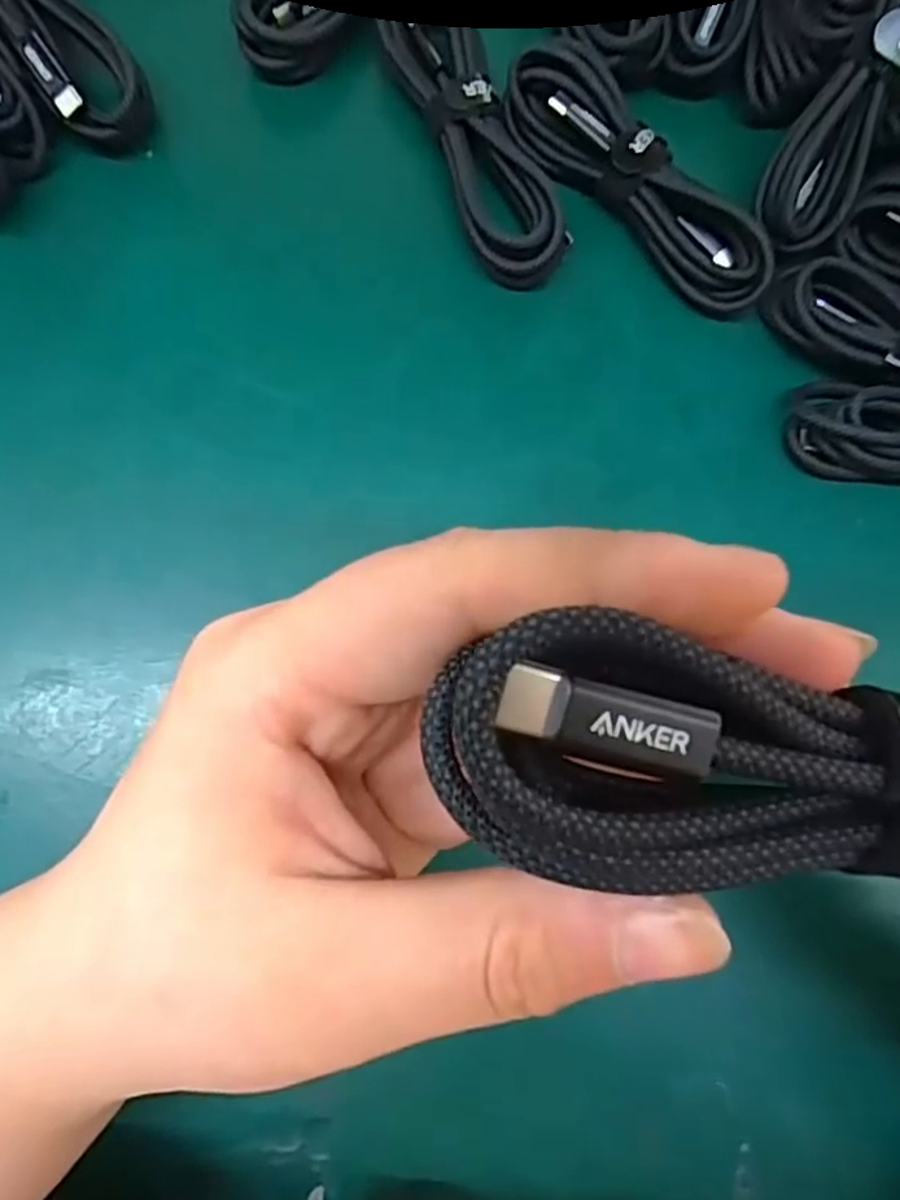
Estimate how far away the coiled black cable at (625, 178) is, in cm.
25.1
